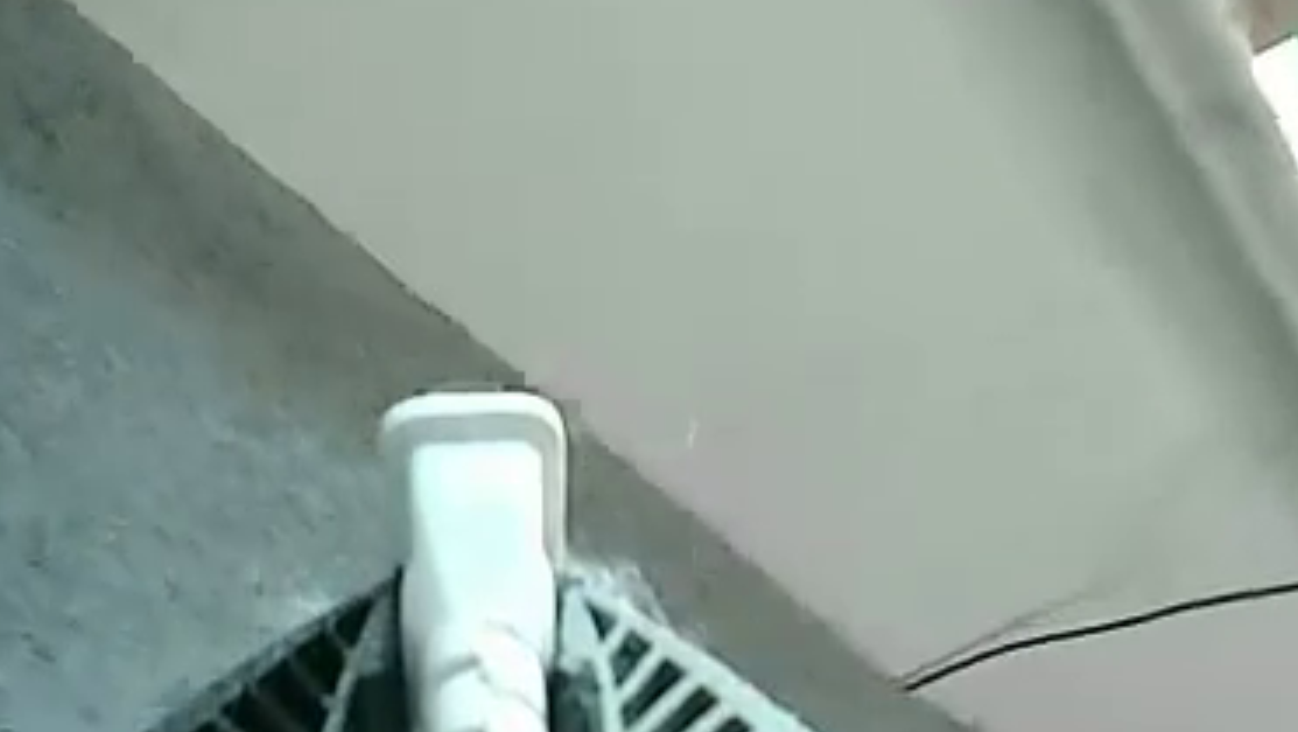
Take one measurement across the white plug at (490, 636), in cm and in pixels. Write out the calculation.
Actual size: about 1.2 cm
Endpoints: (403, 642), (553, 632)
Apparent size = sqrt((553 - 403)^2 + (642 - 632)^2) = 150 px
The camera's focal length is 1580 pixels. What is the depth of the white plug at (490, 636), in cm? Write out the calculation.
Distance = focal length * actual size / apparent size = 1580 * 1.2 / 150 = 12.6 cm
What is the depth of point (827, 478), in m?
0.646
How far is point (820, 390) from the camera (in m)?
0.611
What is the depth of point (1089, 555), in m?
0.700
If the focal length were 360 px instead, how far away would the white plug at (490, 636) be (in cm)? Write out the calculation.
Distance = focal length * actual size / apparent size = 360 * 1.2 / 150 = 2.9 cm
